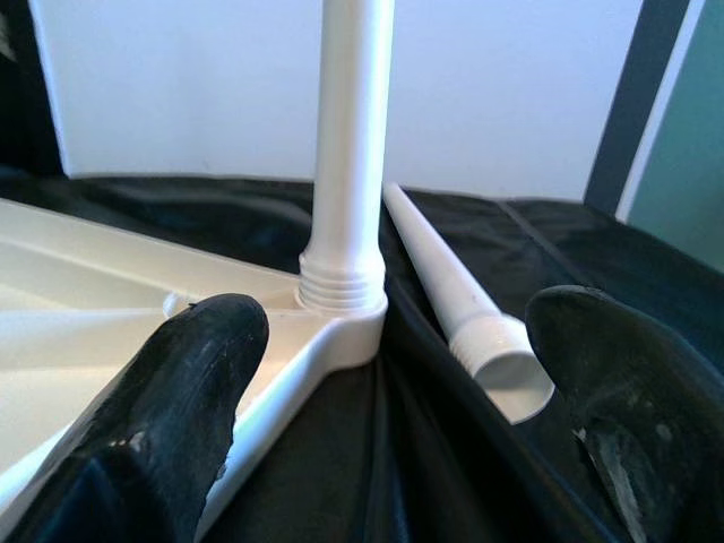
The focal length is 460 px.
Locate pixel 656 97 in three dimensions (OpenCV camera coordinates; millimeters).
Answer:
(427, -241, 652)

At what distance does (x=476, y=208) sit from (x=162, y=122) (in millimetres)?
414

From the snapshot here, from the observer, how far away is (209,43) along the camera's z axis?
1.833 ft

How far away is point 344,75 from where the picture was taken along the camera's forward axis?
0.654 feet

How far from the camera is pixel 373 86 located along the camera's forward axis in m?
0.204

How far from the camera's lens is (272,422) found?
178 mm

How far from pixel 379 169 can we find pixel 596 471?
17.3 centimetres

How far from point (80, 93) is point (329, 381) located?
1.839 ft

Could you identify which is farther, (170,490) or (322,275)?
(322,275)

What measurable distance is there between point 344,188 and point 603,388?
162 millimetres

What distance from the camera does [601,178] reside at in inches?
26.92

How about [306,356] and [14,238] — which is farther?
[14,238]

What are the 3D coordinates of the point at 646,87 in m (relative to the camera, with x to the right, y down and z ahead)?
(0.407, -0.252, 0.643)

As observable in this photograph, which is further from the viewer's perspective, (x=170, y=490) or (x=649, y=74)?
(x=649, y=74)

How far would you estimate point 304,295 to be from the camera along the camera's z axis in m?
0.232

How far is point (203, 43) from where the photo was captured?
0.558 m

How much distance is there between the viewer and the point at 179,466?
0.205 feet
